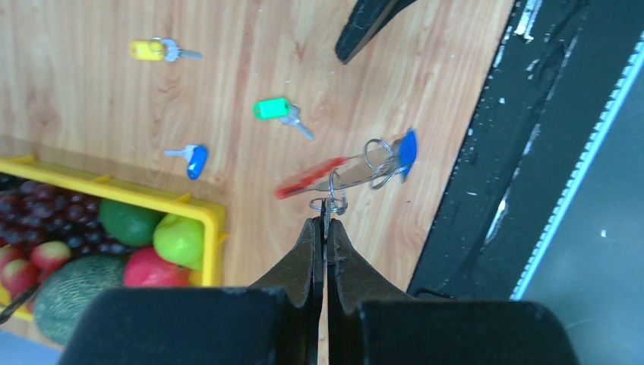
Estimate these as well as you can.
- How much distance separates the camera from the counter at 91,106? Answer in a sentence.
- The depth of the counter at 91,106 is 44.0 centimetres.
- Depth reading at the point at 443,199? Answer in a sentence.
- The z-distance from the camera to the point at 443,199 is 39.0 centimetres.
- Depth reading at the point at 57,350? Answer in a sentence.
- From where the picture was taken, the point at 57,350 is about 61.2 centimetres away.
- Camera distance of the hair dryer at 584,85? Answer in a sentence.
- No hair dryer in view, so I can't say.
